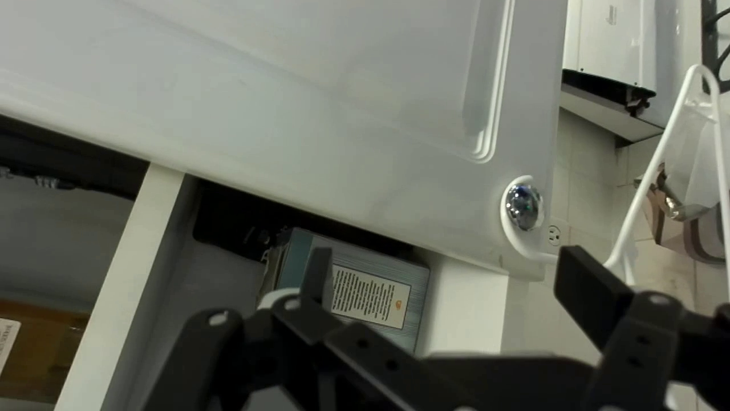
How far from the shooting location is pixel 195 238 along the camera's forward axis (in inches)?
17.23

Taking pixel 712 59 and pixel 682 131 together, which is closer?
pixel 682 131

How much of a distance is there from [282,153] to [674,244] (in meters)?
0.575

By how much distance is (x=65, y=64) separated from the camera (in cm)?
18.4

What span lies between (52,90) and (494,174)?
23.9 centimetres

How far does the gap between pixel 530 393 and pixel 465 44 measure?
0.251 m

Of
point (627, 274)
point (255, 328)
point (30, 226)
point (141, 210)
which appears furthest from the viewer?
point (30, 226)

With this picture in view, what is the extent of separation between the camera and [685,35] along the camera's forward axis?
0.748 meters

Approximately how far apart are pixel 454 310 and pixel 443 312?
0.64 inches

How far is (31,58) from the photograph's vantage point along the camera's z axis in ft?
0.587

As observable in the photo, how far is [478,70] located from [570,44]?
1.578ft

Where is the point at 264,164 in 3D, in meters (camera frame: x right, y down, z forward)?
(-0.053, -0.023, 0.213)

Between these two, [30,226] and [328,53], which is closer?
[328,53]

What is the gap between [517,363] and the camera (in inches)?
3.69

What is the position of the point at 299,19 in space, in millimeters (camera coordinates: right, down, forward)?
(-39, -106, 236)

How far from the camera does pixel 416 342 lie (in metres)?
0.372

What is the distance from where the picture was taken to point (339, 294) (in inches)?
13.50

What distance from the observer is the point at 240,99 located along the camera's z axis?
8.39 inches

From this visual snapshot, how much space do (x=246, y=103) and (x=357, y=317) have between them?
0.204m

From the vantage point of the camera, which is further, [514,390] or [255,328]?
[255,328]

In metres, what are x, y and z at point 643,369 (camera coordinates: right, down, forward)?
(0.054, 0.032, 0.083)

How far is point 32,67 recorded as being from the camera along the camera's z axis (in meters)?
0.179

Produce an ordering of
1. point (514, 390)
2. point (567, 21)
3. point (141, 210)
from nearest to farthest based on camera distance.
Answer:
point (514, 390) → point (141, 210) → point (567, 21)
